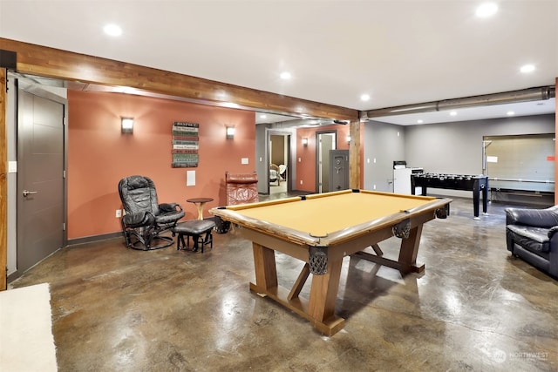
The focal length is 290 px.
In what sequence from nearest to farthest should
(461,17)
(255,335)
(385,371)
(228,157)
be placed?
1. (385,371)
2. (255,335)
3. (461,17)
4. (228,157)

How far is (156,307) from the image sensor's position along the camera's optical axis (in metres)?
2.54

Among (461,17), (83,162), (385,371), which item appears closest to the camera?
(385,371)

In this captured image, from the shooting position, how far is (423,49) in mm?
3246

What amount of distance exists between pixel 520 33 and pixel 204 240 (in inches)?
179

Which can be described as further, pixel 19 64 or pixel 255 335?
pixel 19 64

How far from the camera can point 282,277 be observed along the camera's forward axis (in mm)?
3199

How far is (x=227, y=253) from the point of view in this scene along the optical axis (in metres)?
3.99

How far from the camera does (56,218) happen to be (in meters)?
4.02

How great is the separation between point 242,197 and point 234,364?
3921 mm

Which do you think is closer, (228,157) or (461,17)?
(461,17)

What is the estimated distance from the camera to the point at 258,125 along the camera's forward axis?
32.2ft

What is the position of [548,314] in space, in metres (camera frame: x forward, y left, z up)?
(2.40, -2.23, -1.06)

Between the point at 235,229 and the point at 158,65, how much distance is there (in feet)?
8.33

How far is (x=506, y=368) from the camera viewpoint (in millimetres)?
1791

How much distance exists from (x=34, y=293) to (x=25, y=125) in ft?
6.01

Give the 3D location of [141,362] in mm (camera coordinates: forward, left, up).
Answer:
(1860, 881, -1135)

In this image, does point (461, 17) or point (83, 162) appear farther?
point (83, 162)

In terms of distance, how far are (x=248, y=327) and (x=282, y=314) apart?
32cm

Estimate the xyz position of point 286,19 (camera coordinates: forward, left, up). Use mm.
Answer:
(2555, -65, 1467)

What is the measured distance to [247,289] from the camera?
2896 mm

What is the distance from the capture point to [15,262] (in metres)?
3.16

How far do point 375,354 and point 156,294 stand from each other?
2.01m
